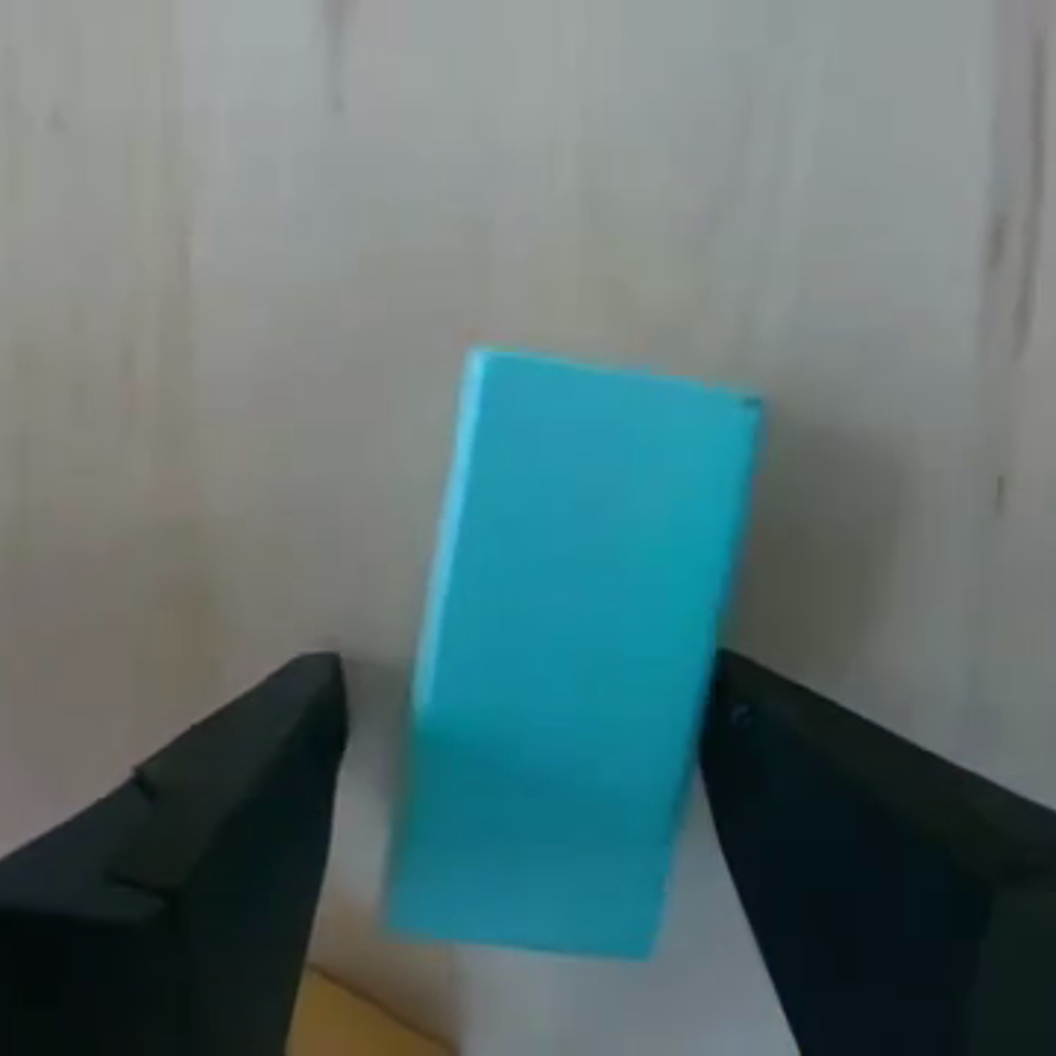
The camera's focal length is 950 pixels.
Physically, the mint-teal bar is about 5.6 cm in length.
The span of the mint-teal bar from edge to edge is 2.7 cm.
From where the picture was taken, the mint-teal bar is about 8.8 cm away.
